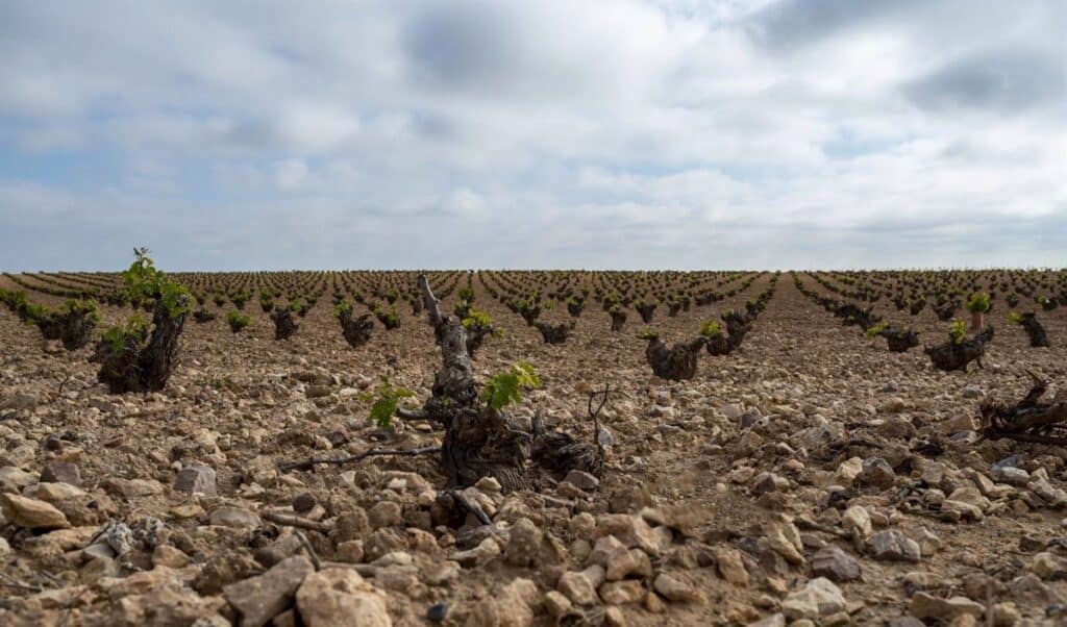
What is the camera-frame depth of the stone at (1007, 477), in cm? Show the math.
Edge pixels: (989, 470), (1029, 481)
Physical span across the line of sight ≈ 31.7 cm
Span in the image = √((1029 − 989)² + (481 − 470)²) = 41 px
Focal length ≈ 680 px
Distance from the camera = focal length × physical span ÷ span in the image = 680 × 31.7 ÷ 41 = 525.8 cm
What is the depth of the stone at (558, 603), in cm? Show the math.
Edge pixels: (546, 591), (566, 617)
Physical span across the line of sight ≈ 14.6 cm
Span in the image = √((566 − 546)² + (617 − 591)²) = 33 px
Distance from the camera = focal length × physical span ÷ span in the image = 680 × 14.6 ÷ 33 = 300.8 cm
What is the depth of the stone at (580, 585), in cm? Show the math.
Edge pixels: (557, 581), (604, 581)
Physical span across the line of sight ≈ 21.8 cm
Span in the image = 604 − 557 = 47 px
Distance from the camera = focal length × physical span ÷ span in the image = 680 × 21.8 ÷ 47 = 315.4 cm
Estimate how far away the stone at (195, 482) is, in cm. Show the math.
Edge pixels: (174, 482), (217, 482)
Physical span across the line of sight ≈ 32.1 cm
Span in the image = 217 − 174 = 43 px
Distance from the camera = focal length × physical span ÷ span in the image = 680 × 32.1 ÷ 43 = 507.6 cm
